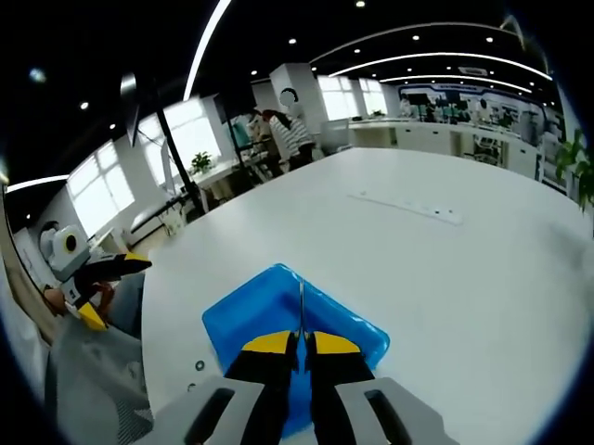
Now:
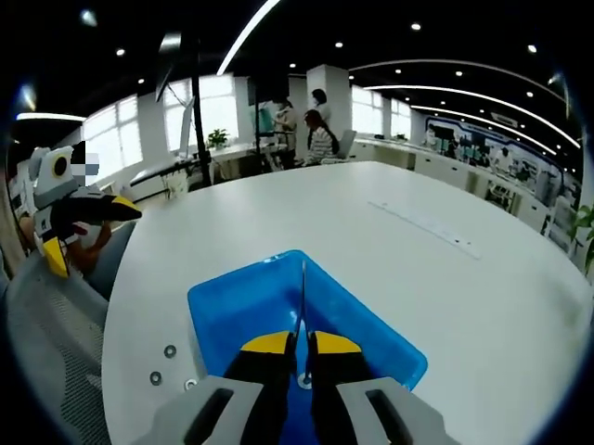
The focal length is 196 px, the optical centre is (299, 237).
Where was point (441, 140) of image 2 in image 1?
[417, 106]
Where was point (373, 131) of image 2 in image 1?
[349, 114]
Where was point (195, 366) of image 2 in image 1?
[221, 373]
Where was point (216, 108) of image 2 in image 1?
[193, 132]
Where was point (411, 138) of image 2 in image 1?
[388, 112]
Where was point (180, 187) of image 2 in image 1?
[177, 224]
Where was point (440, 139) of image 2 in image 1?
[416, 106]
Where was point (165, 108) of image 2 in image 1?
[143, 144]
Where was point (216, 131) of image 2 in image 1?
[198, 155]
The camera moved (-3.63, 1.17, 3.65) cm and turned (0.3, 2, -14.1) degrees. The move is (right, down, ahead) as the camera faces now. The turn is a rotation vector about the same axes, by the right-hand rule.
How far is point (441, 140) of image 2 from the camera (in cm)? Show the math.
Match in image 1: (417, 106)
Lens distortion: too large to triangulate
Estimated depth ≈ 373.7 cm
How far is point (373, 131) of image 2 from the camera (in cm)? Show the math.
Match in image 1: (349, 114)
Lens distortion: too large to triangulate
Estimated depth ≈ 494.9 cm
